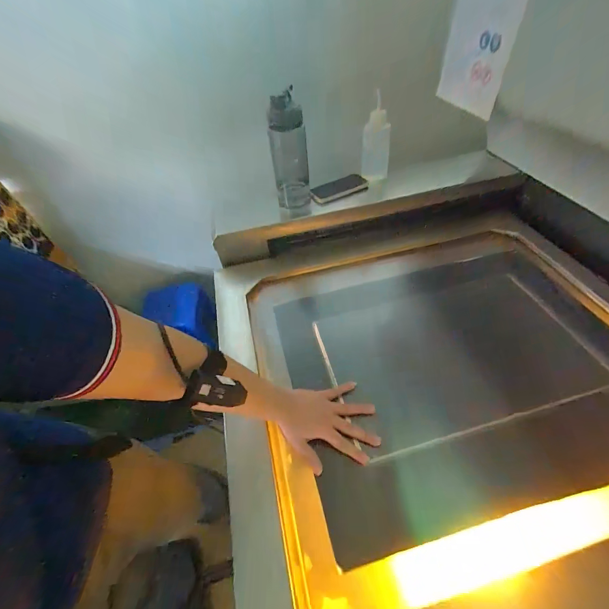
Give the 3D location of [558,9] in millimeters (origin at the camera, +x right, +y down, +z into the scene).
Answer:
(565, -654, 670)

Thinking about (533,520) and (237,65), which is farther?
(237,65)

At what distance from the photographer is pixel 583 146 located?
3.139 feet

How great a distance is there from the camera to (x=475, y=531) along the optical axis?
16.84 inches

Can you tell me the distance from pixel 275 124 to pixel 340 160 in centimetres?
24.1

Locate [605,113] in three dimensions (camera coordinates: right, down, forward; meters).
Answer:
(0.912, -0.578, 0.915)

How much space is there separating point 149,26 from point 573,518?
91.9 centimetres

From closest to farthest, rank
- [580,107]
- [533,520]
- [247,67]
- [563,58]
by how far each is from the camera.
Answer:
[533,520] → [247,67] → [563,58] → [580,107]

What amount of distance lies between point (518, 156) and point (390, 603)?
1.24 m

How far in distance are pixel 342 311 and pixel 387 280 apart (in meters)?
0.15

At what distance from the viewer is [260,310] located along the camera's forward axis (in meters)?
0.72

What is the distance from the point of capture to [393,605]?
385 millimetres

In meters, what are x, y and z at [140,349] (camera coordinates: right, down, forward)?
(-0.178, 0.049, 0.327)

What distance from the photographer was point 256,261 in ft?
2.71

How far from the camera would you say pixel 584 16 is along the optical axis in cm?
68.9

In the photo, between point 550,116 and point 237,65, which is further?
point 550,116

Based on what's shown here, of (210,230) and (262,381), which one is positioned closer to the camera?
(262,381)

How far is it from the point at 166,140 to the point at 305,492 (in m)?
0.81

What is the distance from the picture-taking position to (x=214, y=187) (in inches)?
31.77

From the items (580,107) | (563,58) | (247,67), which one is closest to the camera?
(247,67)

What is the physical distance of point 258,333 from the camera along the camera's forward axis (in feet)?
2.31

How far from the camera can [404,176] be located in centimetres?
106.1

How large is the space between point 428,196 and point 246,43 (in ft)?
1.94
